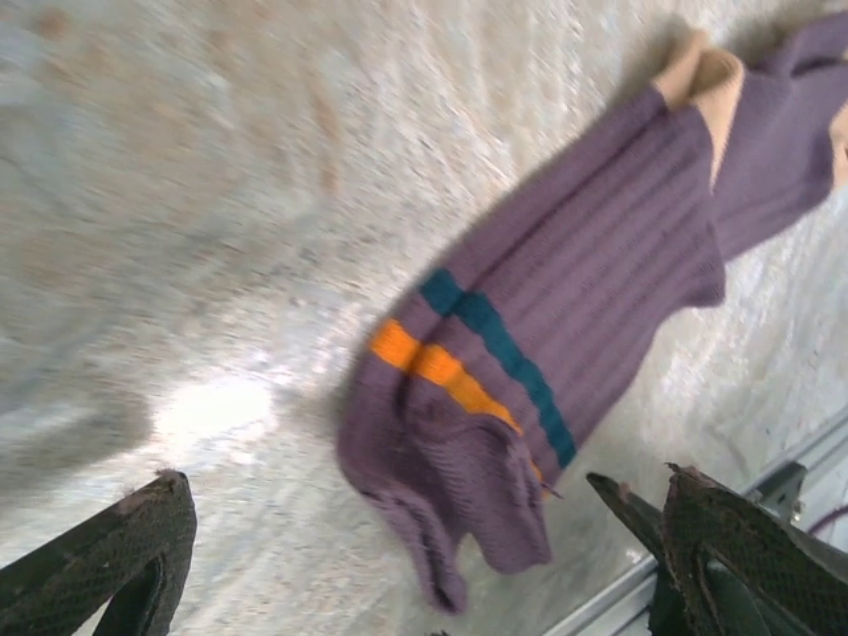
lateral correction for the sock located at 558,318 ... right
gripper advance to level with the sock located at 558,318 ... 7.9 centimeters
